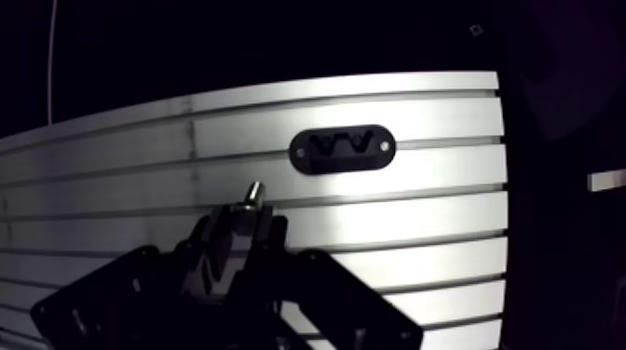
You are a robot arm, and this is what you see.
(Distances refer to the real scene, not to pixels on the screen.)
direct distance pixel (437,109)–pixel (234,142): 209 mm.
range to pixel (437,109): 339 mm.
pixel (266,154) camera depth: 361 mm.
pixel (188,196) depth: 366 mm.
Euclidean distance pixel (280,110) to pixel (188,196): 134 mm.
